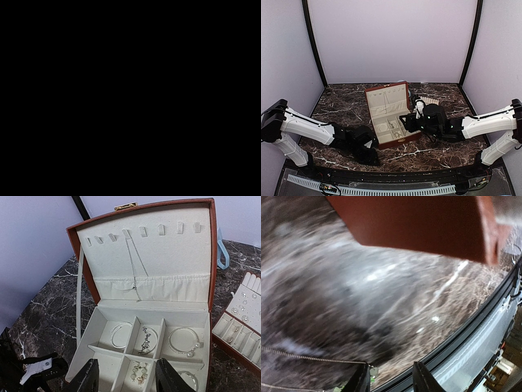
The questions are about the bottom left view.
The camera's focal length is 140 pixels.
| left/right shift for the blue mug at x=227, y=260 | 10 in right |
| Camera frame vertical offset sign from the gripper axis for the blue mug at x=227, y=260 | up |
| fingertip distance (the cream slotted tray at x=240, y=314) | 10 in |
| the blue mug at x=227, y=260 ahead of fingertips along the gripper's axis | 9 in |
